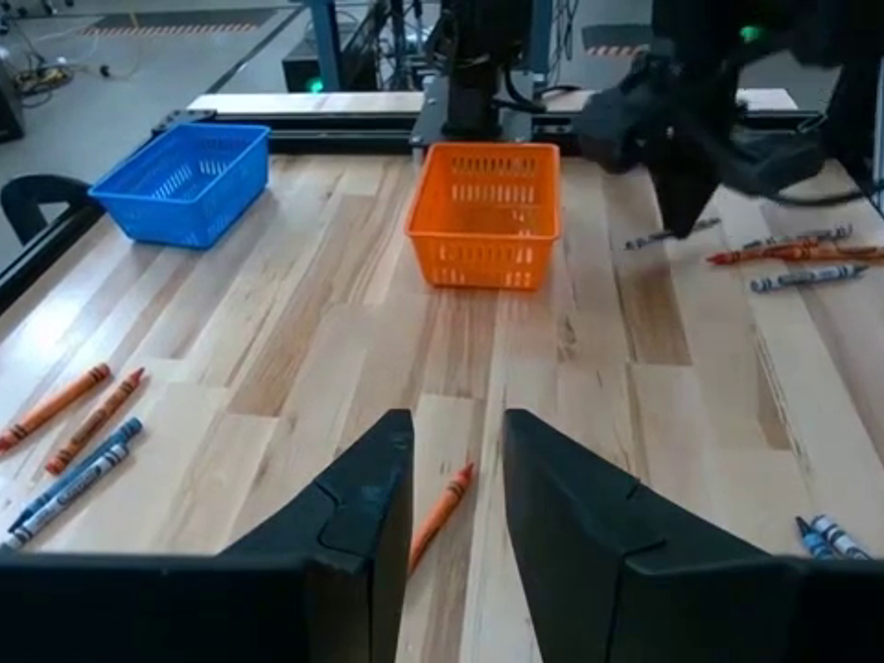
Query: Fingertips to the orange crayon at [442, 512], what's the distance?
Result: 8.9 inches
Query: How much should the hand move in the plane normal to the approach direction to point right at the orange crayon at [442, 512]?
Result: right 0.3 inches, down 5.7 inches
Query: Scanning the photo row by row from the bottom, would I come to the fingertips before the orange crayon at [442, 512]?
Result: no
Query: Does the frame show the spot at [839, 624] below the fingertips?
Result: yes
